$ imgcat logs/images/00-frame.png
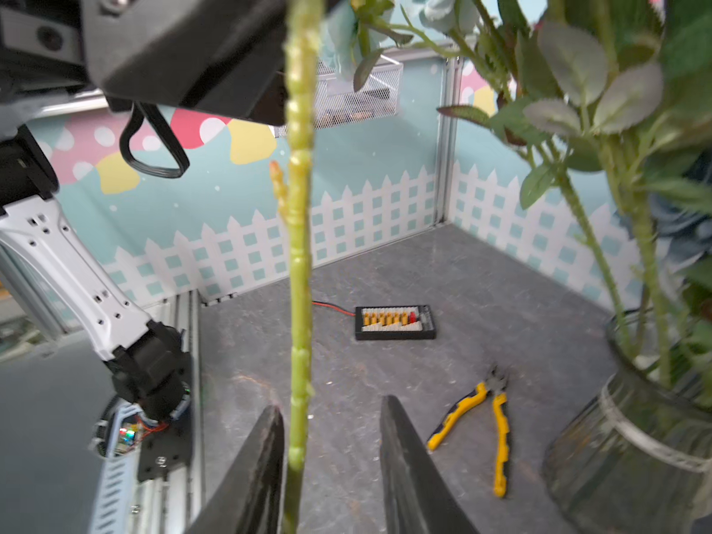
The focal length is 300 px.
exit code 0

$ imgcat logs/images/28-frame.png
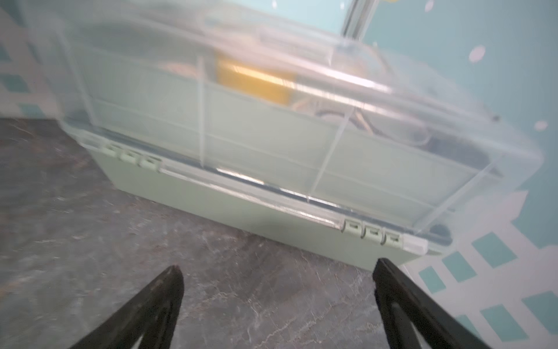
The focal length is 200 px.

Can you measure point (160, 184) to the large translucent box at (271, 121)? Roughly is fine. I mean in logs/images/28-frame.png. Around 155 millimetres, point to point.
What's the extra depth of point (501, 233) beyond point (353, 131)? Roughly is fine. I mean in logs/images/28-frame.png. My estimate is 65 millimetres.
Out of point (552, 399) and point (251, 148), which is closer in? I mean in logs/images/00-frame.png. Point (552, 399), I think.
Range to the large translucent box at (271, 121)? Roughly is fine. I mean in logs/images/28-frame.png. 163 millimetres from the camera.
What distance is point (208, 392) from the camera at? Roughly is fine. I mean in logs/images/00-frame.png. 485 millimetres from the camera.
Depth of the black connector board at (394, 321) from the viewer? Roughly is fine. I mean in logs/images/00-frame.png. I'd say 573 millimetres.
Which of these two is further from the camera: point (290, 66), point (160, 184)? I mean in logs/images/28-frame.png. Point (160, 184), by depth.
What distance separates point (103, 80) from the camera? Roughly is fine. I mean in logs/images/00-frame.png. 78 millimetres, roughly.
